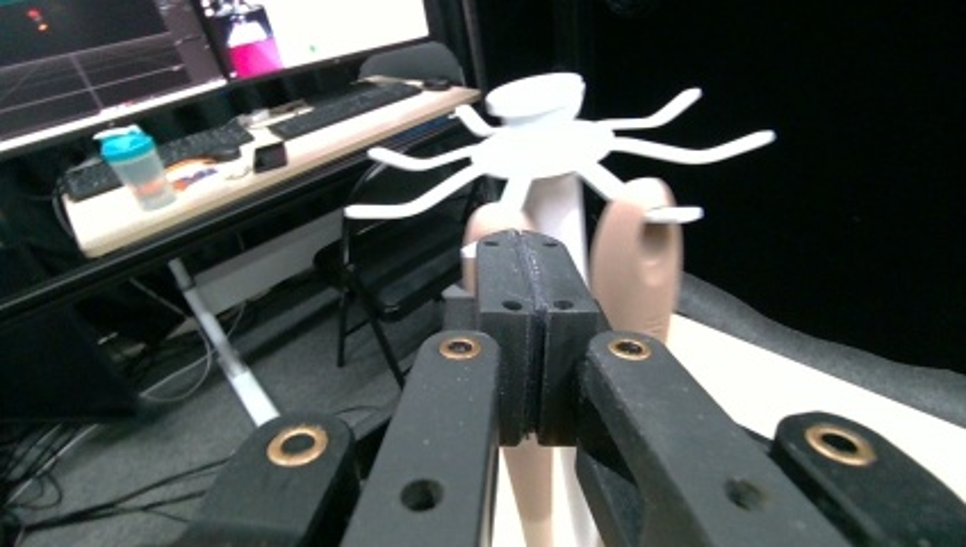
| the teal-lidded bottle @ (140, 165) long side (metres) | 0.16 |
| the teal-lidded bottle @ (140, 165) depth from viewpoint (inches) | 39 |
